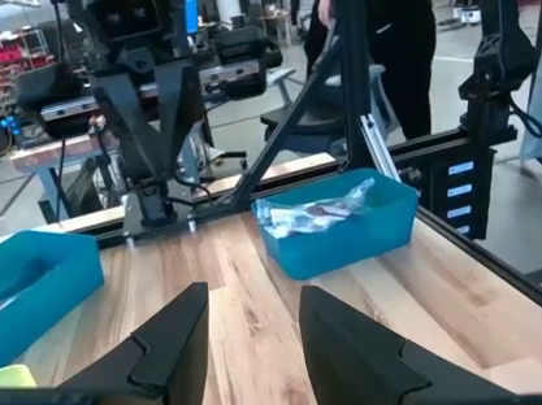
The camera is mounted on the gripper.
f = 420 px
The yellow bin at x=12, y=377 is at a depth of 39 cm.
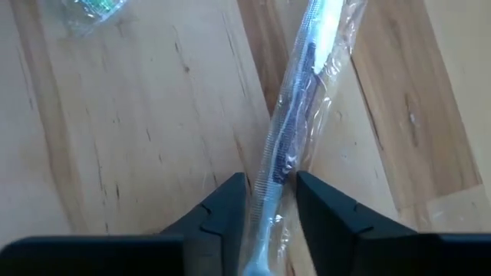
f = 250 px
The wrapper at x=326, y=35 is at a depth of 10 cm.
